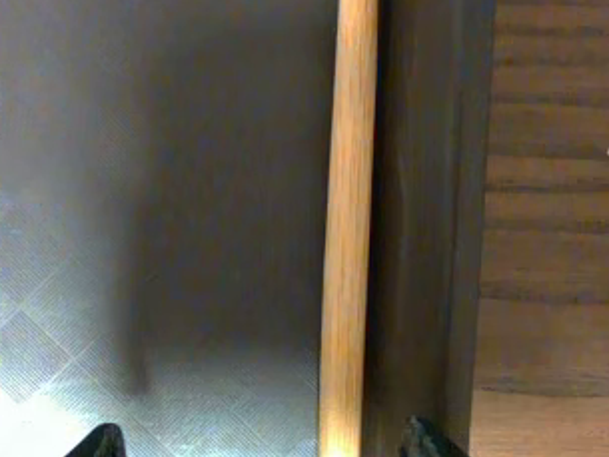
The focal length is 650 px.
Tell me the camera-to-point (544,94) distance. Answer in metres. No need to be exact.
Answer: About 0.11 metres.
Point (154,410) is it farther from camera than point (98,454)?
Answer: Yes.
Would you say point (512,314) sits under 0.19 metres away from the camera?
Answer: Yes.
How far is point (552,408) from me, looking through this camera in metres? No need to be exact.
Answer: About 0.12 metres.
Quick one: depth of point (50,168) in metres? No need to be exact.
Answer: About 0.10 metres.
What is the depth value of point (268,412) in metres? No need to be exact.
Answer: About 0.11 metres.
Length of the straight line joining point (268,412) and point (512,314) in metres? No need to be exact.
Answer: About 0.05 metres.
